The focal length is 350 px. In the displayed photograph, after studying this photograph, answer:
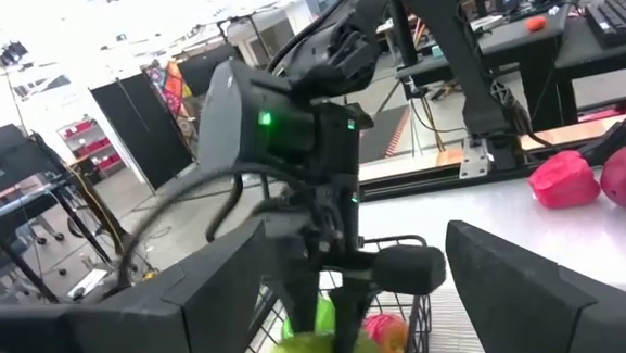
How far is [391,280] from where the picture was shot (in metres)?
0.240

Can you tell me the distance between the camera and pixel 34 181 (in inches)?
109.34

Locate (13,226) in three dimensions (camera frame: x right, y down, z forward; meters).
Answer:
(-2.244, 0.374, 2.694)

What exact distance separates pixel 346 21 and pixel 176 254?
308.5 centimetres

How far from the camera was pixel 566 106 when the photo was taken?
36.23 inches

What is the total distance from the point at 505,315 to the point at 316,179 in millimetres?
200

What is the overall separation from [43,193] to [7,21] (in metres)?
2.408

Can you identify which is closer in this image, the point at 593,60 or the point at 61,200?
the point at 593,60

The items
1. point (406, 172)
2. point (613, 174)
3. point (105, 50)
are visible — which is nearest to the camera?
point (613, 174)

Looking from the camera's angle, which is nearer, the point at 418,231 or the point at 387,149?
the point at 418,231

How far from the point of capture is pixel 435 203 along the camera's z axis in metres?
0.638

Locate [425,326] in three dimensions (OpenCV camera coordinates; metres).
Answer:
(0.130, 0.172, 0.399)

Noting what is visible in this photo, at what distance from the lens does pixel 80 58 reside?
437.2cm

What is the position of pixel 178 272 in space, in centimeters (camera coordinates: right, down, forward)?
(-2.7, 1.9, 7.0)

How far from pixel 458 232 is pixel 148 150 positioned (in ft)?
17.555

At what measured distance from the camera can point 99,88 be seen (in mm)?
4507

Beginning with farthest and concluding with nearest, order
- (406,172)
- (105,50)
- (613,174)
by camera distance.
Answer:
(105,50)
(406,172)
(613,174)

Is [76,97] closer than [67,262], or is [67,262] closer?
[67,262]

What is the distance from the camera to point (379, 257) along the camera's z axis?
0.818ft

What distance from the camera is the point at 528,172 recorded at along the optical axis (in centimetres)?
58.4

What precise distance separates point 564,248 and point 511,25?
84.4 centimetres

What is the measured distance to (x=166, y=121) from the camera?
509.0 cm

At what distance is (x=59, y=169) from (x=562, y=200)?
336.2 cm
